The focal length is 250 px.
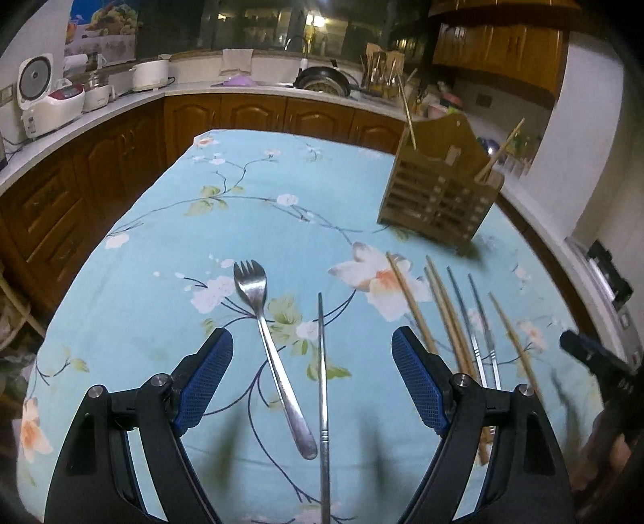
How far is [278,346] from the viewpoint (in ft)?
0.607

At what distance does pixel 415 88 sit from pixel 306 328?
1.808m

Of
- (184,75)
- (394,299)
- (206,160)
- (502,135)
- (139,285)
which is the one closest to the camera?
(139,285)

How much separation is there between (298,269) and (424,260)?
16.5 centimetres

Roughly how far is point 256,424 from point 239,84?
4.915 feet

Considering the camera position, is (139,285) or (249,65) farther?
(249,65)

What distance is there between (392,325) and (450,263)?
154 mm

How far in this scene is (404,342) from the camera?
9.9 centimetres

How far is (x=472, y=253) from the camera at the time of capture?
0.330 metres

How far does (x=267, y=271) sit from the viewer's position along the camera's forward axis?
0.779 ft

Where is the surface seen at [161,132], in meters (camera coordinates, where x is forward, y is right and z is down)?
(1.078, -0.845, -0.748)

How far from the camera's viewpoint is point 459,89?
1.345 metres

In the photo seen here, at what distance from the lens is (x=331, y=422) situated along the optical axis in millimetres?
148

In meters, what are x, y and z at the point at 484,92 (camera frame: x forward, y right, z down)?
(1.088, 1.215, -1.197)

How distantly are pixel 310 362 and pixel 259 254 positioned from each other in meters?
0.123

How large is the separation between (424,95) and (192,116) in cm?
146.4

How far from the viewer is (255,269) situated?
9.20 inches

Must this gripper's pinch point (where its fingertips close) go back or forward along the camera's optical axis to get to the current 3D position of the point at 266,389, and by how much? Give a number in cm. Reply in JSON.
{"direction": "forward", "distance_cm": 2.8}

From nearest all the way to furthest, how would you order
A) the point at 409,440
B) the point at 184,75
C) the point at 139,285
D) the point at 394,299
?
the point at 409,440, the point at 139,285, the point at 394,299, the point at 184,75

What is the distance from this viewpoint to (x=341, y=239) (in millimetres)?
292

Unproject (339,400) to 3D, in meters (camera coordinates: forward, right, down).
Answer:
(0.161, 0.021, 0.098)

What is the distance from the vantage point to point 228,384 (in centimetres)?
15.4

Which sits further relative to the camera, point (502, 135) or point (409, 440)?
point (502, 135)

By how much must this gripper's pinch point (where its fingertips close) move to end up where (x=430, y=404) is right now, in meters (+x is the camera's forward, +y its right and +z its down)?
(-0.062, 0.041, 0.013)

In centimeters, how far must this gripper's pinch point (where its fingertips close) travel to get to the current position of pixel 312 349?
6.5

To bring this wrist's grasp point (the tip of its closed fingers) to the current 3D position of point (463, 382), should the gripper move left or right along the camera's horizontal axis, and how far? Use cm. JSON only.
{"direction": "right", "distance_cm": 5.4}

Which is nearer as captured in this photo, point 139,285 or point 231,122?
point 139,285
